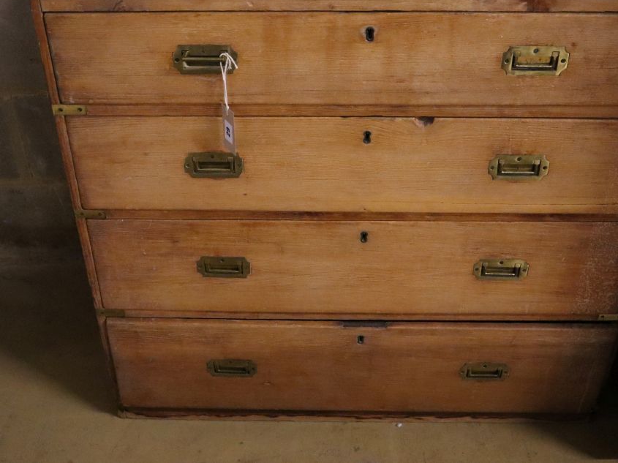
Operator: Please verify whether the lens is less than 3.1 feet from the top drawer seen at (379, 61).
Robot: no
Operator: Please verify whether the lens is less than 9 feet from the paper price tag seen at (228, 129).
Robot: yes
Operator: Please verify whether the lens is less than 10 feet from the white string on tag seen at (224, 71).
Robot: yes
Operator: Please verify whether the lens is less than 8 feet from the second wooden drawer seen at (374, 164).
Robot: yes
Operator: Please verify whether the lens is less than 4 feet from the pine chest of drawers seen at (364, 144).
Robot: no
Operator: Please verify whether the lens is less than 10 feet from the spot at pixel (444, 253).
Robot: yes
